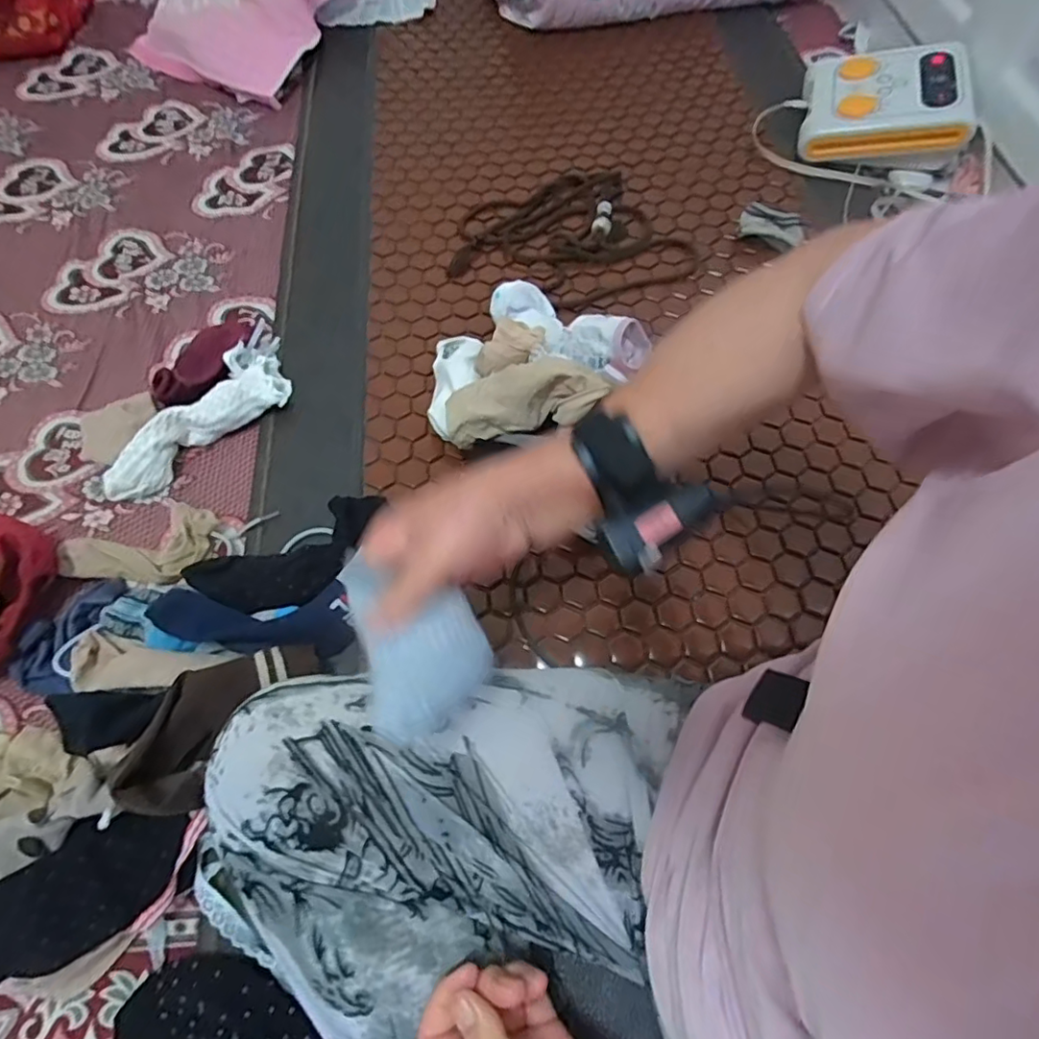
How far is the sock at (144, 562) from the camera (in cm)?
58.6
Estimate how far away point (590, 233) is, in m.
0.763
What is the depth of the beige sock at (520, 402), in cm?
55.2
